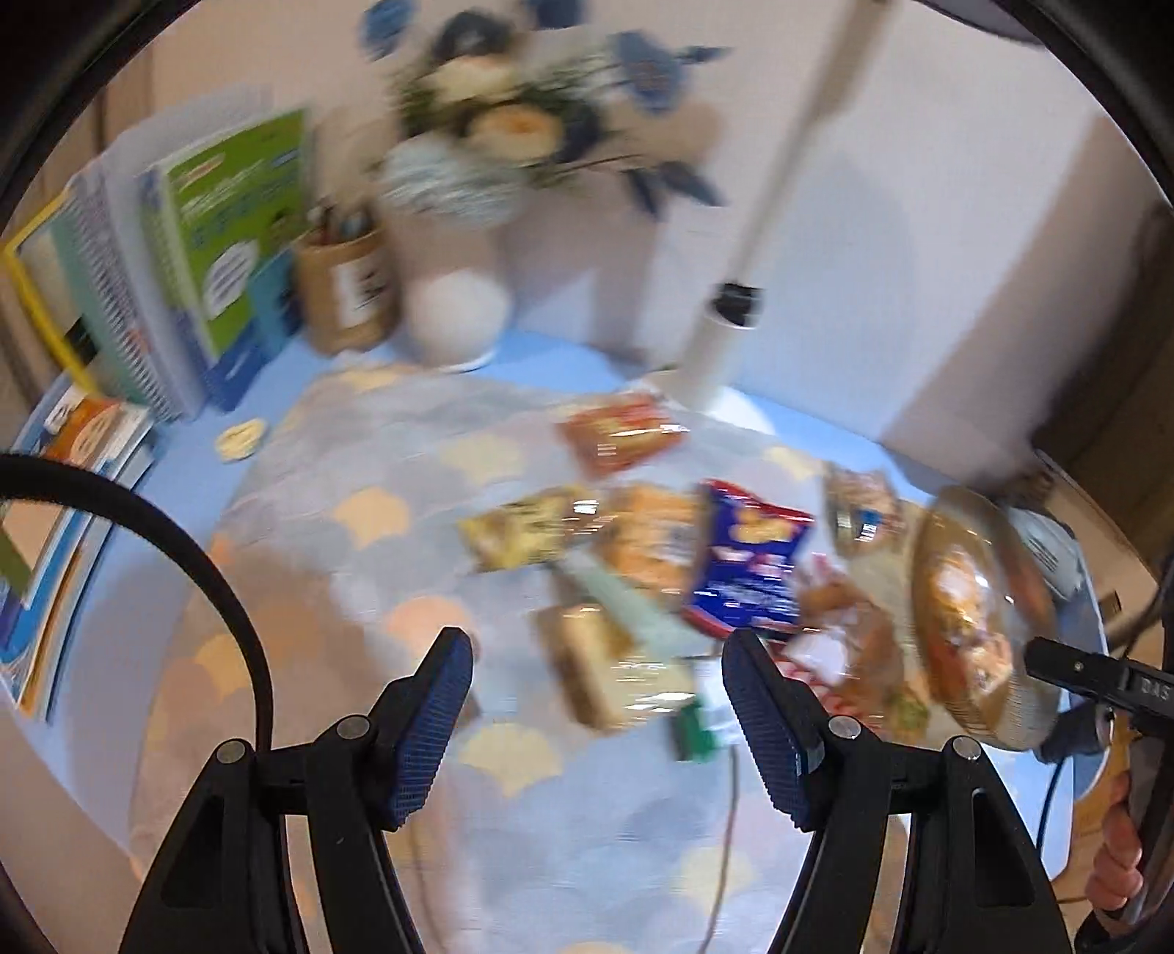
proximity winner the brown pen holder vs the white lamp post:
The white lamp post.
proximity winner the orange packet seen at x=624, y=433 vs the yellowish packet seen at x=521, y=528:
The yellowish packet.
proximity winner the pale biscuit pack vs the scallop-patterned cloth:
The pale biscuit pack.
